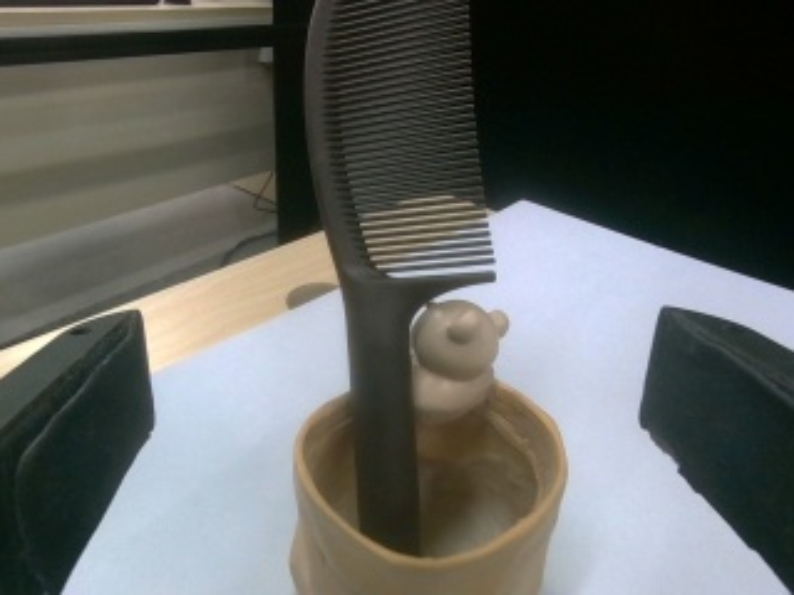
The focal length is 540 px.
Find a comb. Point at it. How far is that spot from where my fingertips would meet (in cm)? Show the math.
Where the fingertips would meet: pixel (388, 333), depth ≈ 11.4 cm
Comb: pixel (390, 130), depth ≈ 14.7 cm
Ahead = object depth − fingertip depth = 14.7 − 11.4 = 3.3 cm
Right of the fingertips ≈ 0.4 cm
Down from the fingertips ≈ -5.3 cm
Straight-line distance = √(ahead² + right² + down²) = √(3.3² + 0.4² + (-5.3)²) = 6.3 cm
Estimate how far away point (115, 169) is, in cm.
133.5
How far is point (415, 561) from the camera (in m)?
0.120
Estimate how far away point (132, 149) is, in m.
1.345
